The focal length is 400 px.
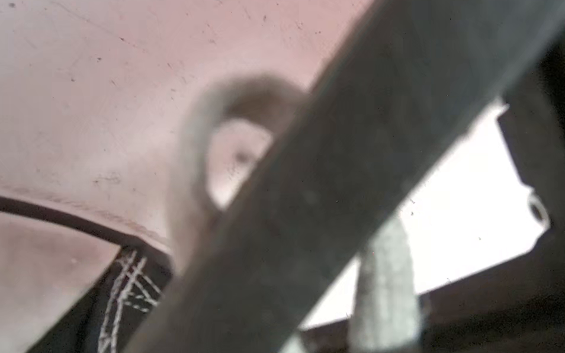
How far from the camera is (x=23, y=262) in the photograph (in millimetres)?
103

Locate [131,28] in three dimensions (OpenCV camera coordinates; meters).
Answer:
(-0.057, -0.053, 0.180)

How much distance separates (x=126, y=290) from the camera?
0.11 m

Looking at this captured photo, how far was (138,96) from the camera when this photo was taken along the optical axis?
0.556 feet

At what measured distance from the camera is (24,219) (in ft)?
0.35

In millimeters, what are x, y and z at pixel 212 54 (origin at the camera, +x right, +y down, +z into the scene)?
(-27, -47, 188)

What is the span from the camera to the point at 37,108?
156 millimetres

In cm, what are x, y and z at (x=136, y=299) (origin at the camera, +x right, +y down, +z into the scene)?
(-3.6, 3.0, 10.7)

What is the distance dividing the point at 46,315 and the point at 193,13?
0.13 m

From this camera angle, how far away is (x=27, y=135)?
0.15m

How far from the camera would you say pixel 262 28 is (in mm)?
203

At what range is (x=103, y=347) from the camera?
9.9cm

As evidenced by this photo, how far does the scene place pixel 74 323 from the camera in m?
0.10
